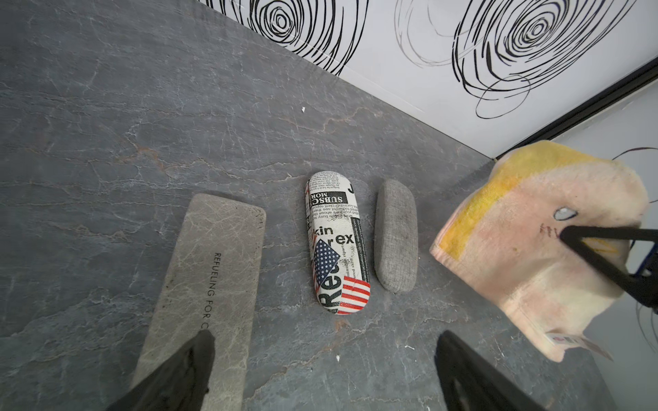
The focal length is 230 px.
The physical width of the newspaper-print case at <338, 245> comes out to 6.2 cm.
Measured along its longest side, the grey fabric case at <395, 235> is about 15.6 cm.
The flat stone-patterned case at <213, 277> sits 18.1 cm from the camera.
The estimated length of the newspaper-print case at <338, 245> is 15.7 cm.
